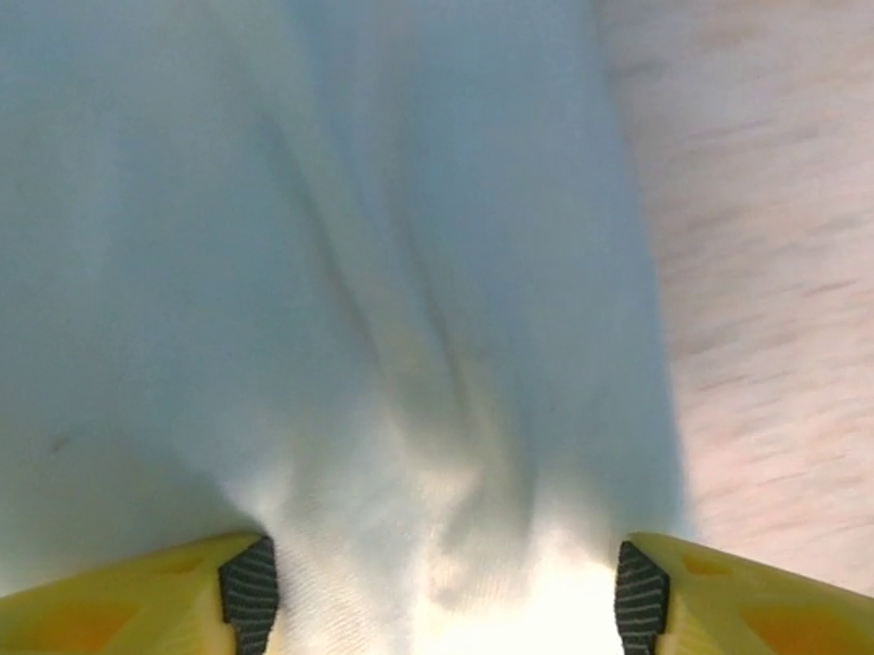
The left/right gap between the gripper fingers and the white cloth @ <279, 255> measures 21 millimeters to the left.
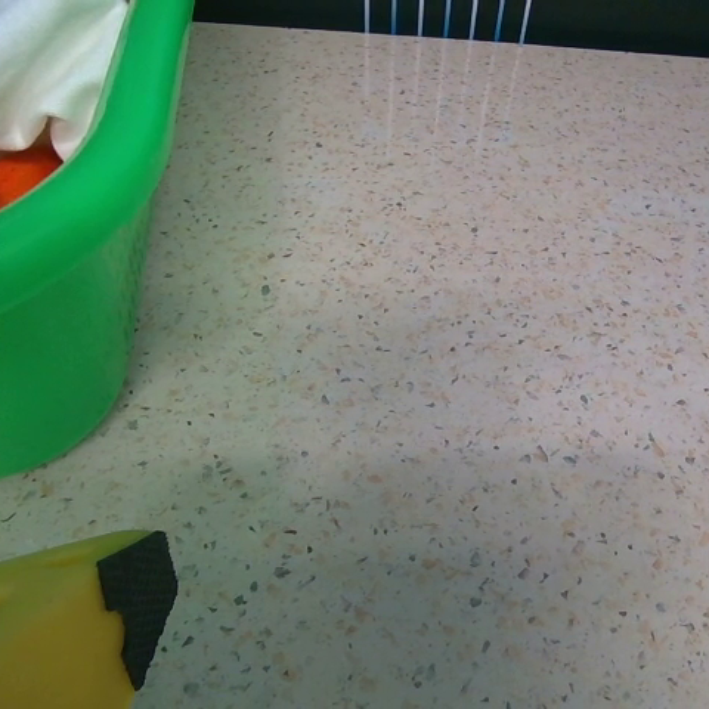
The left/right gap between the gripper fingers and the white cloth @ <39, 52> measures 127 millimeters to the left.
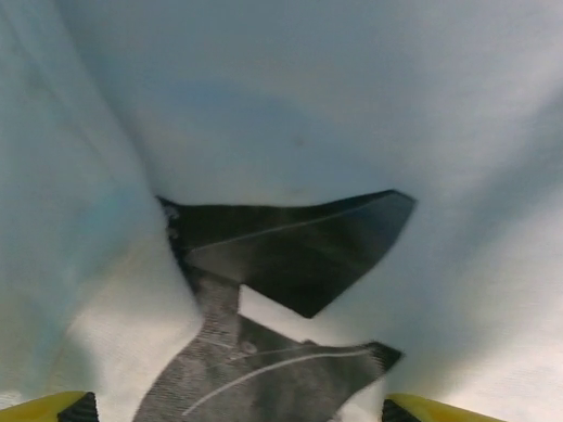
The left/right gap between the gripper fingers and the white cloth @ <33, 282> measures 46 millimeters to the left.
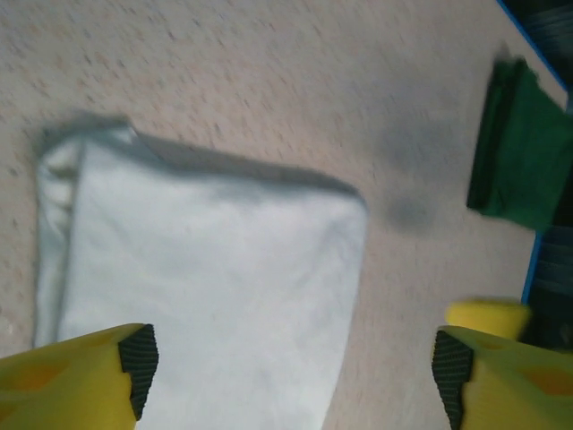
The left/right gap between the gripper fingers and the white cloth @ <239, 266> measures 36 millimeters to the left.
